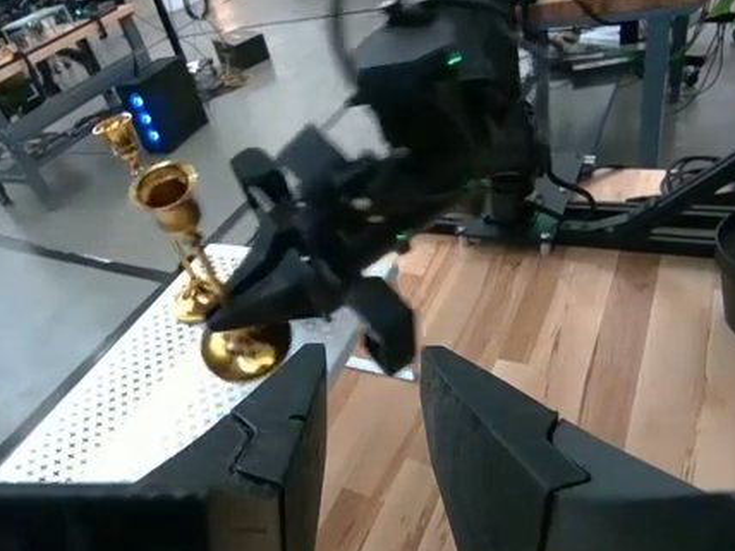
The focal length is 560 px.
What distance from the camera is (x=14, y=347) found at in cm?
237.2

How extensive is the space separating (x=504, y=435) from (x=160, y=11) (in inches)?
187.06

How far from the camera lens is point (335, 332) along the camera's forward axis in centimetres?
46.7

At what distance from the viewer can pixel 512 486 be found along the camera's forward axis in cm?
6.7

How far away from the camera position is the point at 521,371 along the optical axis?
591 millimetres

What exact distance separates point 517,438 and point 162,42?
15.870ft

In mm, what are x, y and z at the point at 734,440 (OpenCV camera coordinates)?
(306, 139, 490)

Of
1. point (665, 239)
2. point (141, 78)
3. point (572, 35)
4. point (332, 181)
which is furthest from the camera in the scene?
point (141, 78)

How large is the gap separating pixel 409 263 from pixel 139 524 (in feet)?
2.433

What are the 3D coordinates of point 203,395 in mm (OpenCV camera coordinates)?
(-134, 98, 444)

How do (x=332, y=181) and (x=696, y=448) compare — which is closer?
(x=332, y=181)

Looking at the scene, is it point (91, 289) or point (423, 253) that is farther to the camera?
point (91, 289)

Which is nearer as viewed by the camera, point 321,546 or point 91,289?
point 321,546

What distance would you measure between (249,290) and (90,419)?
221 millimetres

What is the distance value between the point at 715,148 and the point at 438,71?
2.451 meters

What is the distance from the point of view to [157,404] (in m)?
0.447

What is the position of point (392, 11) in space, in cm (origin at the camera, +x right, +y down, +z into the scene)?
(1.5, -16.7, 35.5)

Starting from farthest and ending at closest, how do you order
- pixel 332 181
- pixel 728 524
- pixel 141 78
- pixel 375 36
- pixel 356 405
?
pixel 141 78 → pixel 356 405 → pixel 375 36 → pixel 332 181 → pixel 728 524

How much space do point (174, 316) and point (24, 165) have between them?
11.194 feet

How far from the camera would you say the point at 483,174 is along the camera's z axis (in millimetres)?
383

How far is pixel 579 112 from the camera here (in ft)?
8.705

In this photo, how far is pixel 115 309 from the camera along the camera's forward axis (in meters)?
2.439

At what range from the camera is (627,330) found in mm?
605
